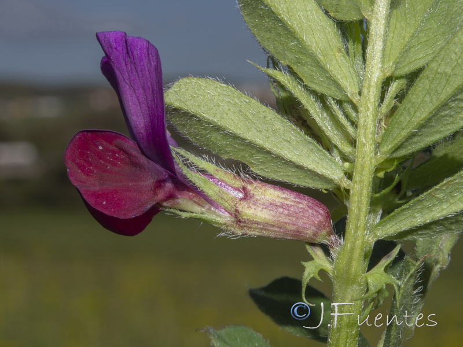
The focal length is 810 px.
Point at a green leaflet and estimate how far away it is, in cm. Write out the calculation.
Pixel: (250, 133)
Opposite edges: (168, 91), (347, 185)
Size in pixels = √((347 − 168)² + (185 − 91)²) = 202 px
Physical size ≈ 1.6 cm
Depth = focal length × physical size / size in pixels = 810 × 1.6 / 202 = 6.4 cm
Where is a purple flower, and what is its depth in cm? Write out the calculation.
Pixel: (155, 170)
Opposite edges: (81, 131), (331, 242)
Size in pixels = √((331 − 81)² + (242 − 131)²) = 274 px
Physical size ≈ 2.1 cm
Depth = focal length × physical size / size in pixels = 810 × 2.1 / 274 = 6.2 cm
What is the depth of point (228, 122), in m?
0.06
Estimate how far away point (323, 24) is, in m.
0.06
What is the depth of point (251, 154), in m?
0.06
